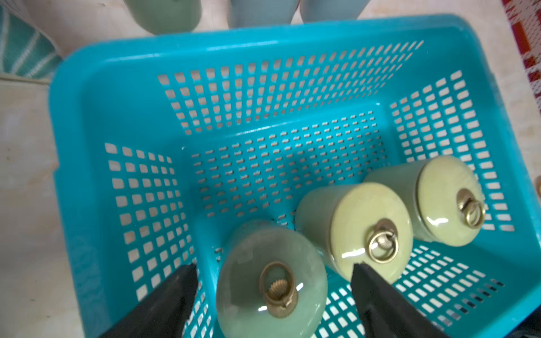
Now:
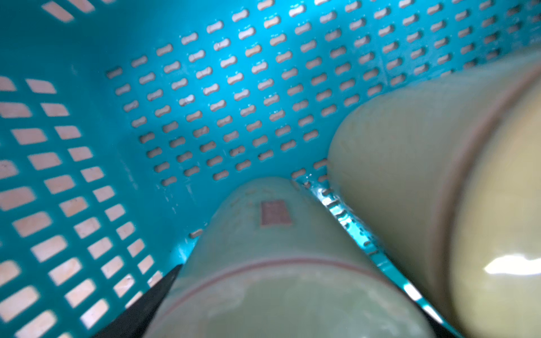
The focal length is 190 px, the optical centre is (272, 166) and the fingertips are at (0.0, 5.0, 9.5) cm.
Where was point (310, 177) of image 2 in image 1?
[288, 219]
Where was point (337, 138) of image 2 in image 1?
[302, 201]
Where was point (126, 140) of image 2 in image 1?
[194, 189]
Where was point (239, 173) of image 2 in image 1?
[249, 214]
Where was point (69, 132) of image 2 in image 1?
[172, 182]
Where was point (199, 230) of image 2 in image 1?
[220, 249]
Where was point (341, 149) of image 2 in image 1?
[303, 207]
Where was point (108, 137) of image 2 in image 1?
[186, 186]
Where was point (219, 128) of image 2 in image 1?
[243, 188]
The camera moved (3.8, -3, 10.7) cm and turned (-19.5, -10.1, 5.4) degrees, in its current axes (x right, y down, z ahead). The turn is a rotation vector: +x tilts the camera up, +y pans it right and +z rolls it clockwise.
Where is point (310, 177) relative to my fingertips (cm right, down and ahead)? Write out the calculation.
In image 1: (288, 219)
Lens distortion: small, but non-square pixels can throw off triangulation
Depth ≈ 13.0 cm
Right of the camera = (x − centre x) × depth ÷ focal length = (310 − 272) × 13.0 ÷ 190 = 2.6 cm
Down from the camera = (y − centre y) × depth ÷ focal length = (177 − 166) × 13.0 ÷ 190 = 0.8 cm
From the fingertips = (right, down, depth) − fingertips = (2.6, 0.8, 13.0) − (0.0, 5.0, 9.5) = (2.6, -4.2, 3.5) cm
Between the fingers? no
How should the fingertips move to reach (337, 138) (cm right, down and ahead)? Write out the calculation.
In image 1: (302, 201)
Lens distortion: small
With the camera's turn undone = (302, 201) rotated by (19.5, 10.1, -5.4) degrees = (338, 131)
Shift in y = 131 − 138 = -7 px, too small to triangulate
Depth ≈ 11.4 cm
Right of the camera = (x − centre x) × depth ÷ focal length = (337 − 272) × 11.4 ÷ 190 = 3.9 cm
Down from the camera = (y − centre y) × depth ÷ focal length = (138 − 166) × 11.4 ÷ 190 = -1.7 cm
From the fingertips = (right, down, depth) − fingertips = (3.9, -1.7, 11.4) − (0.0, 5.0, 9.5) = (3.9, -6.7, 1.9) cm
Between the fingers? no
